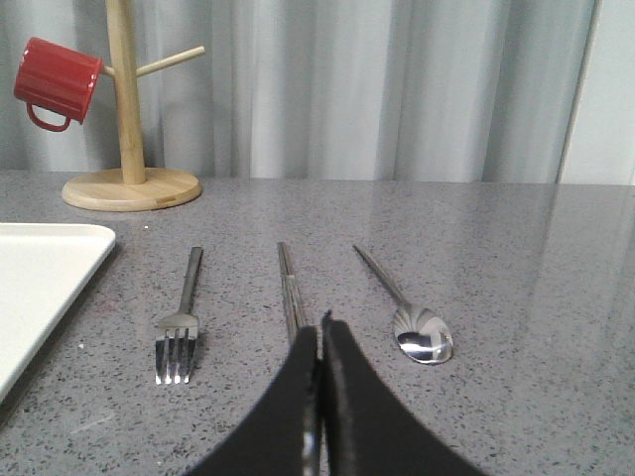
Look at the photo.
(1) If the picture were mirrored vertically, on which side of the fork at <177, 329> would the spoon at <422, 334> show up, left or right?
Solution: right
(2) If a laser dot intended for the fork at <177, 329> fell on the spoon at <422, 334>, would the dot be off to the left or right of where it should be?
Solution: right
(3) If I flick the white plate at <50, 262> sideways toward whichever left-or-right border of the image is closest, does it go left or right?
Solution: left
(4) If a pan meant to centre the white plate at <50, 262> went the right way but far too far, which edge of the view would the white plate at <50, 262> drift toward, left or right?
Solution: right
